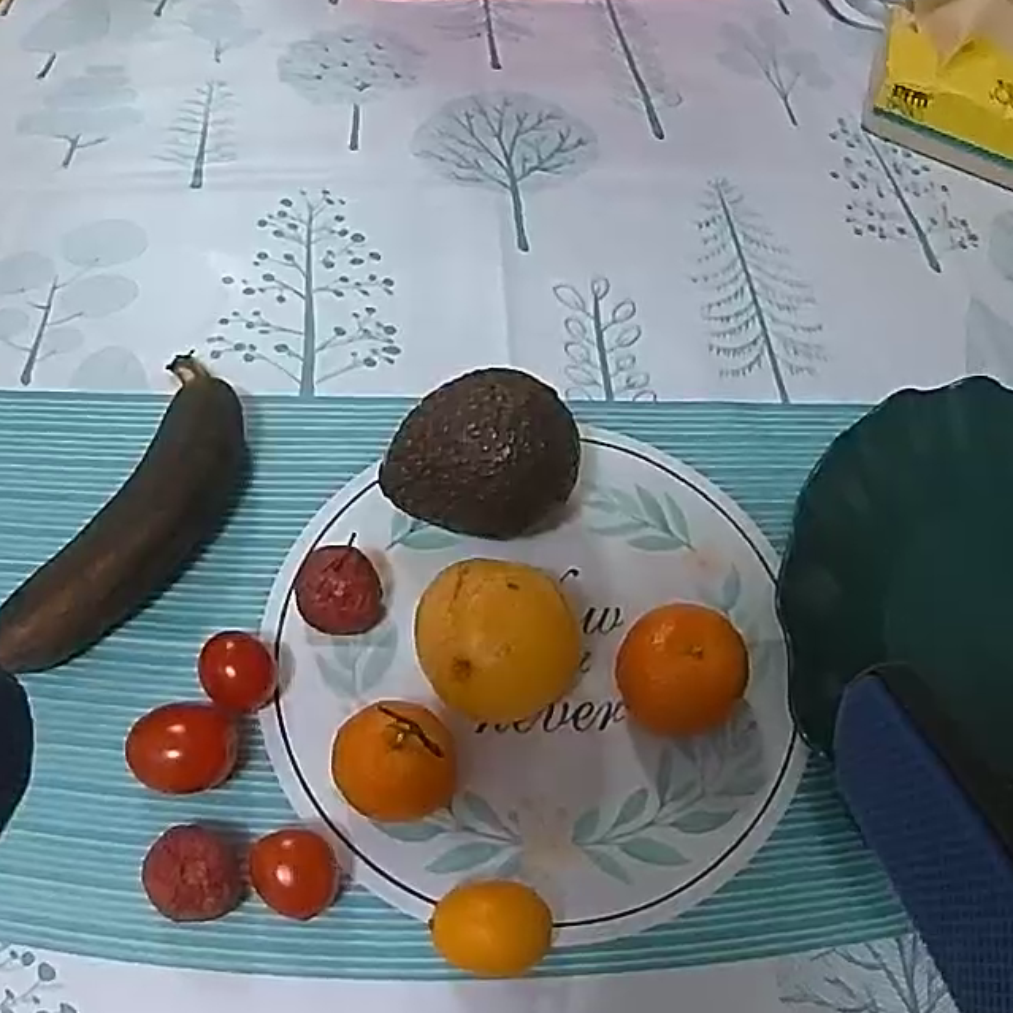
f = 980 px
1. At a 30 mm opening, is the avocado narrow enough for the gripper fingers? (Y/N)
N
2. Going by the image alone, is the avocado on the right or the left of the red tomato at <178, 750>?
right
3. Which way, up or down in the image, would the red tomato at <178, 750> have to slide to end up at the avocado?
up
